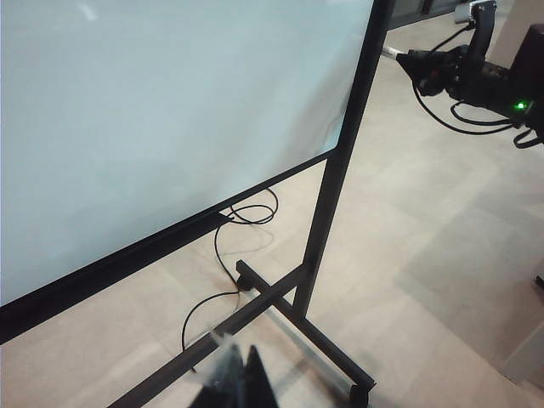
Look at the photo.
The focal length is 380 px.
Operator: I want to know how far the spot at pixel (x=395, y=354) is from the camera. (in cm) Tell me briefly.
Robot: About 114.8 cm.
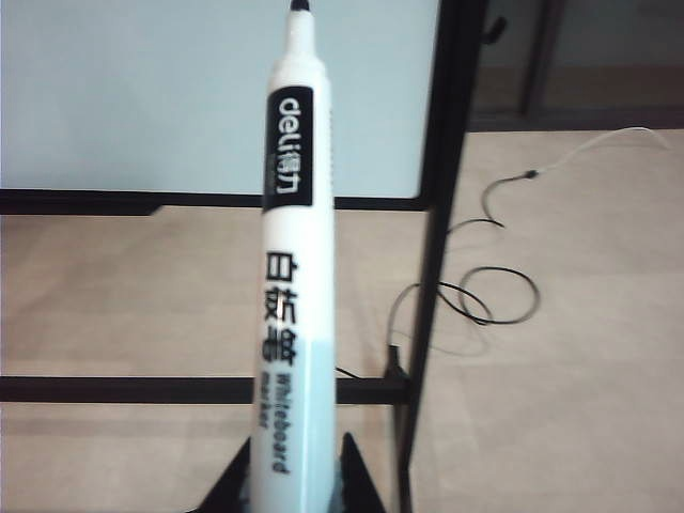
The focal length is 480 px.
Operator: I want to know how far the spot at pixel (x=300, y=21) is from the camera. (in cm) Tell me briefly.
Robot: About 11.1 cm.
